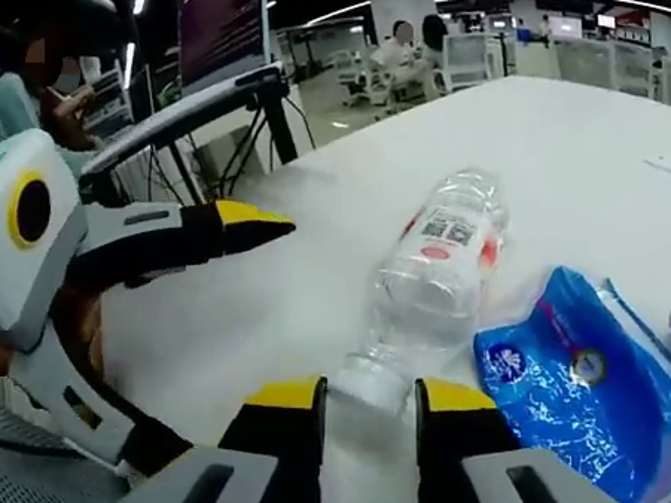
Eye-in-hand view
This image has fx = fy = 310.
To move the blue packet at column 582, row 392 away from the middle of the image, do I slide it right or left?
right

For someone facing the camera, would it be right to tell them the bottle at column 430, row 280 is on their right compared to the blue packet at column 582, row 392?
yes

